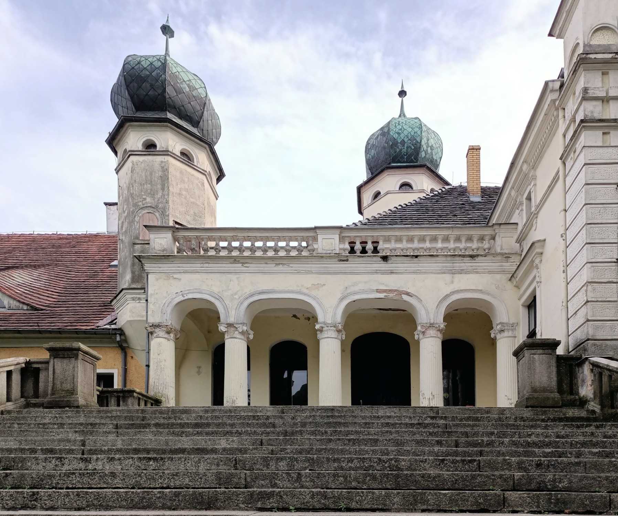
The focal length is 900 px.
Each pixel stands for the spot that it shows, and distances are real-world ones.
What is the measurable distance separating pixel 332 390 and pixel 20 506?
11083mm

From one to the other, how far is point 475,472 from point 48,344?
25.1ft

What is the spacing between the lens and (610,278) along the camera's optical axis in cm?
1402

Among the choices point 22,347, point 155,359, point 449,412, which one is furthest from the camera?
point 22,347

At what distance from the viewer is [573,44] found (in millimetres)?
15555

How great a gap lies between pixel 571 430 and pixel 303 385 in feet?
41.5

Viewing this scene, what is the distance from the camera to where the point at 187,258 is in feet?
65.8

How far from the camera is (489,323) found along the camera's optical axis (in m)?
22.4

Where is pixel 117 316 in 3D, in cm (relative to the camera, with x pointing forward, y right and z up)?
(2269, -482, -148)

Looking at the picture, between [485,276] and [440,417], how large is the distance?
27.8 ft

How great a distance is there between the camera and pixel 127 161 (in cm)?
2320

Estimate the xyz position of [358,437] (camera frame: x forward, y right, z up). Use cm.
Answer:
(1069, 58, -213)

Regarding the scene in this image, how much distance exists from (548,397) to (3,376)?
8108 millimetres

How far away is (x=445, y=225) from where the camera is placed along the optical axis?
66.3 ft

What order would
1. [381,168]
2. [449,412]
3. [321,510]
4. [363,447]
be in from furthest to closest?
1. [381,168]
2. [449,412]
3. [363,447]
4. [321,510]

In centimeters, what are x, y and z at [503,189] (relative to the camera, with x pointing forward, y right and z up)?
(2067, 447, 159)

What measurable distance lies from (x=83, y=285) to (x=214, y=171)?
16.6 feet

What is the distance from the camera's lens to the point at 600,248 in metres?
14.2

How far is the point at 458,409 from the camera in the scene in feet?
42.1

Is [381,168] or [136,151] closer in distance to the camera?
[136,151]

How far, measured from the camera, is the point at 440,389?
19203 millimetres

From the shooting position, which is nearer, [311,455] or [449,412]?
[311,455]
